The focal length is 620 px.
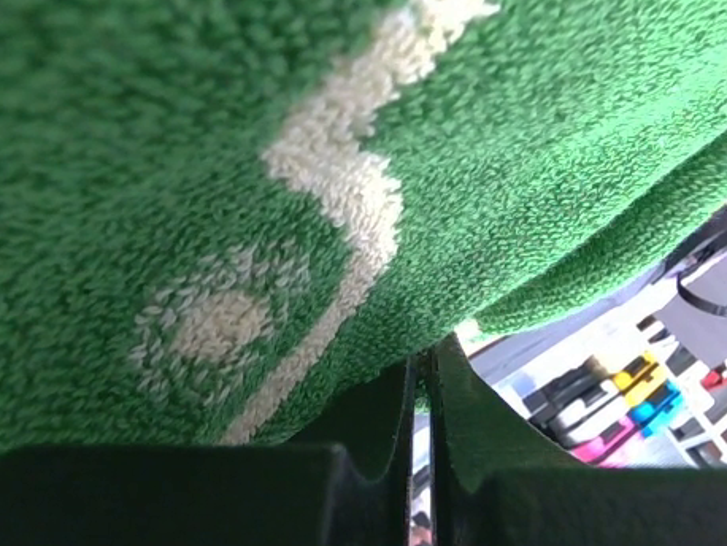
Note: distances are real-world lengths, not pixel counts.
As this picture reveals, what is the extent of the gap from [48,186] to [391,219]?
0.040 meters

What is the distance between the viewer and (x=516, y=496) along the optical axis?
3.3cm

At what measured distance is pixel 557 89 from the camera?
0.071m

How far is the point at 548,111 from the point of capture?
75mm

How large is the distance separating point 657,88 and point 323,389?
0.067m

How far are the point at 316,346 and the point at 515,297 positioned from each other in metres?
0.053

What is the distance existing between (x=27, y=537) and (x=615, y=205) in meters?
0.091

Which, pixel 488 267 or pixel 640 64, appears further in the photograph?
pixel 488 267

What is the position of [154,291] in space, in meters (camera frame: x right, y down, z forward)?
(-0.021, 0.002, 0.066)

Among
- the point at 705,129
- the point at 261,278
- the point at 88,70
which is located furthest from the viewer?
the point at 705,129

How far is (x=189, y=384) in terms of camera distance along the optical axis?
7.8cm

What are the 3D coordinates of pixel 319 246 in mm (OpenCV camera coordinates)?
(-5, -3, 74)

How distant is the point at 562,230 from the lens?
0.324 ft

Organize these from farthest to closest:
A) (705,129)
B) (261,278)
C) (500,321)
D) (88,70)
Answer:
(500,321), (705,129), (261,278), (88,70)

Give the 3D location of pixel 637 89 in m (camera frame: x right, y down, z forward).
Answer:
(0.037, -0.025, 0.079)

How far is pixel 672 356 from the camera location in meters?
3.302

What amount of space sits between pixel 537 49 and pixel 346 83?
0.87 inches

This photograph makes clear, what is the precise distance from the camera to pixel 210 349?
7.6 cm

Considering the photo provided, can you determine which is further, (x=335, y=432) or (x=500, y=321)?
(x=500, y=321)

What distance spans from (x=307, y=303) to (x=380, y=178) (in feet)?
0.066

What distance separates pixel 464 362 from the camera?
110mm

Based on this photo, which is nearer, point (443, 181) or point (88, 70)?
point (88, 70)

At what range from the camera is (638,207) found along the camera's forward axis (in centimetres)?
11.7
